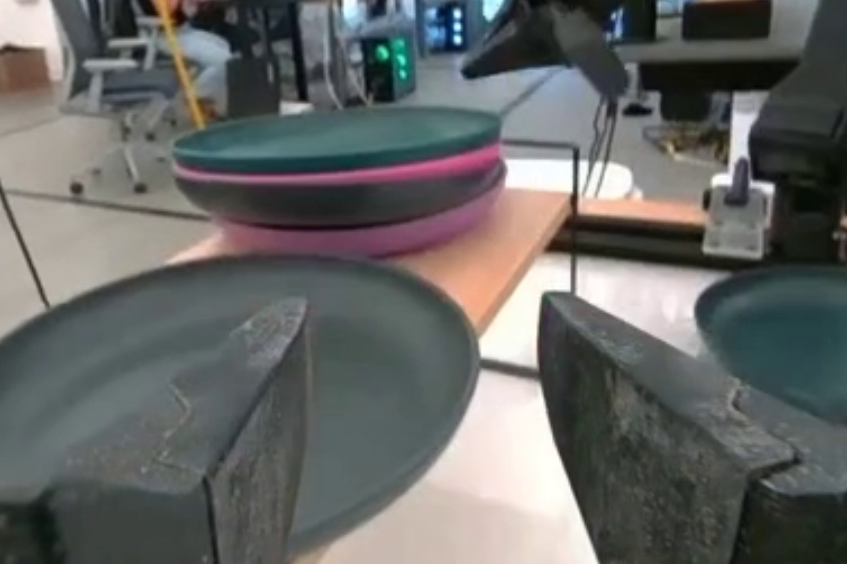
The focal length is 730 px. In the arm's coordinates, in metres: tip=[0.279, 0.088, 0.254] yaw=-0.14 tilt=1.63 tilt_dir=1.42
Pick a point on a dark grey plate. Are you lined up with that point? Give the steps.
Dark grey plate: pixel (367, 203)
Where the gripper would land, going straight down: below the picture
Error right in the picture ≈ -0.012 m
Error up in the picture ≈ 0.247 m
Picture right, in the arm's axes = (cos(yaw), sin(yaw)) = (cos(-0.14), sin(-0.14)) = (0.990, -0.140)
Picture up, in the arm's axes = (-sin(yaw), cos(yaw)) = (0.140, 0.990)
Move = error right · picture right + error up · picture up = -0.012 · (0.990, -0.140) + 0.247 · (0.140, 0.990) = (0.023, 0.246) m
Target = tip + move = (0.279, 0.088) + (0.023, 0.246) = (0.302, 0.334) m
Distance to move = √(0.023² + 0.246²) = 0.247 m
Lined up (within 0.02 m)? 0.247 ≥ 0.02, so no
